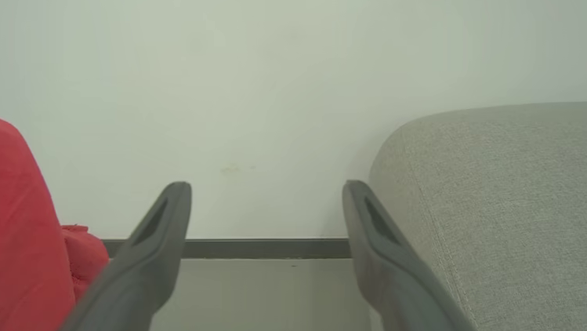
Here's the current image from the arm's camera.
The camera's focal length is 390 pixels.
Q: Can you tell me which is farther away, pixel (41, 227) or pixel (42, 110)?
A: pixel (42, 110)
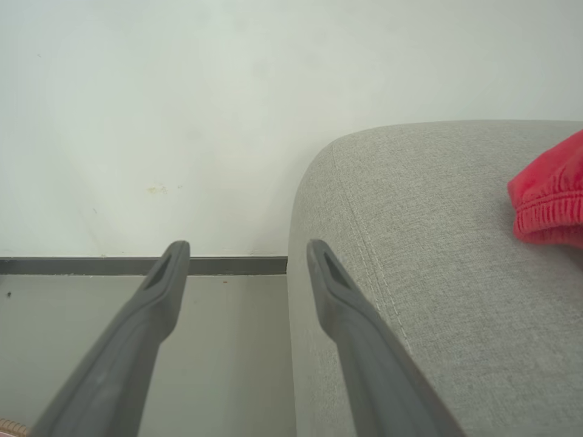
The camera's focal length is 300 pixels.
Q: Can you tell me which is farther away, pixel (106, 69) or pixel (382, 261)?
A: pixel (106, 69)
